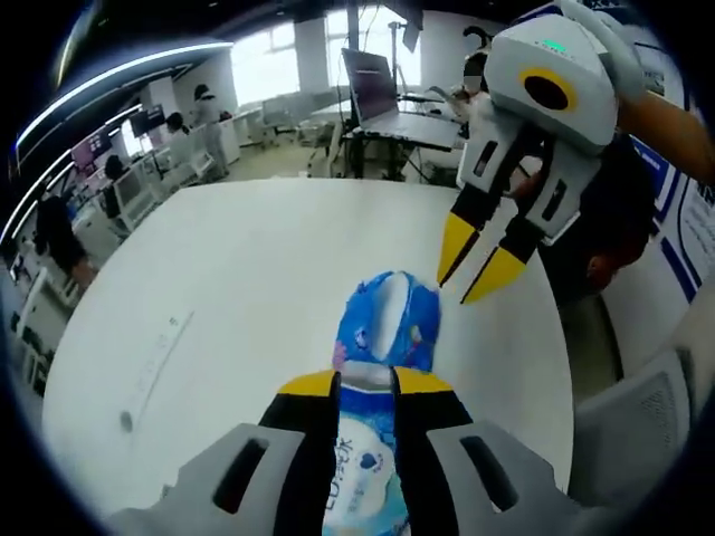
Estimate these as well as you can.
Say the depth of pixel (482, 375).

22.8 centimetres.

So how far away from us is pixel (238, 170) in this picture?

292.4 centimetres.

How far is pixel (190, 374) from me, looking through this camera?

23.0 centimetres.

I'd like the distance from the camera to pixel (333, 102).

342.9 centimetres.

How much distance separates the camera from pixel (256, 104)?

362.0 centimetres.

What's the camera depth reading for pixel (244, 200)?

55.2 centimetres.

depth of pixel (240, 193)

58.3 centimetres.

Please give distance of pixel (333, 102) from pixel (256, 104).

173.5 centimetres.

